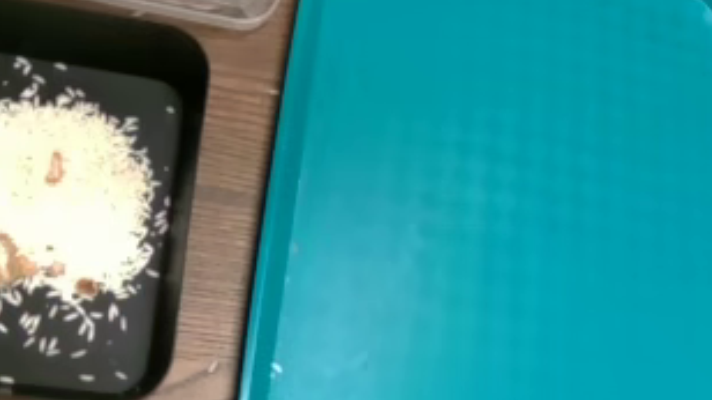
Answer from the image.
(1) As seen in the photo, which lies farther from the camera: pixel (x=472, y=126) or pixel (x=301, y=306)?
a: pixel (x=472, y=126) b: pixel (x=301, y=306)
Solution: a
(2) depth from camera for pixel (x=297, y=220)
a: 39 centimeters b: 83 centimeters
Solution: a
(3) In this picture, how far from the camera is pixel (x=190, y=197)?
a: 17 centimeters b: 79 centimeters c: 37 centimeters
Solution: c
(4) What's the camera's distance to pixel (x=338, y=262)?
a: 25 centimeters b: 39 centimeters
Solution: b
